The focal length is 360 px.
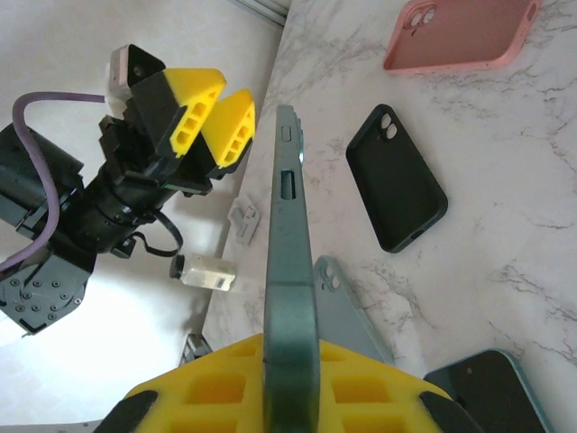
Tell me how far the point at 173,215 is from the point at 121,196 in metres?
0.440

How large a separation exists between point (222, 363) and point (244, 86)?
764 millimetres

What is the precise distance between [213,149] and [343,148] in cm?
18.7

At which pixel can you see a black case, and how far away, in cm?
[397,176], 33.5 cm

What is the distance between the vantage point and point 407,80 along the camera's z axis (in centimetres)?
35.9

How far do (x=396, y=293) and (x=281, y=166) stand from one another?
23.3cm

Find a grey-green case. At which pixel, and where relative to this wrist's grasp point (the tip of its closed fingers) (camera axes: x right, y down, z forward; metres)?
[347, 311], offset (0.057, 0.053, 0.251)

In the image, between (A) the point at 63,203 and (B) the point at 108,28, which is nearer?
(A) the point at 63,203

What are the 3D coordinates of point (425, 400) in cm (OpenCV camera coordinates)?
(2.4, 3.2, 6.2)

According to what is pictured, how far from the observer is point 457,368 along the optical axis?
23.2 cm

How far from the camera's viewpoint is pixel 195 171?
0.976ft

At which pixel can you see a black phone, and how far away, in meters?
[491,392], 0.210 meters

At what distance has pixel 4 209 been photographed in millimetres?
280

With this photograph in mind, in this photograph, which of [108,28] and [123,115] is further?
[108,28]

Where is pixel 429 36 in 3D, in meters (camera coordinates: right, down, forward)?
(0.137, -0.177, 0.341)

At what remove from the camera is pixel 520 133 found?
24.4 cm

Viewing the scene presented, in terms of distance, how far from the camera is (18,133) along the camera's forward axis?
27.0 centimetres

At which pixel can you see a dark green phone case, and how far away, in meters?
(290, 271), 0.072 meters

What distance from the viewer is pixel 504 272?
0.759 feet

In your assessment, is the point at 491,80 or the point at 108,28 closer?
the point at 491,80

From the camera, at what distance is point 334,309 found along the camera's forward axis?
364mm
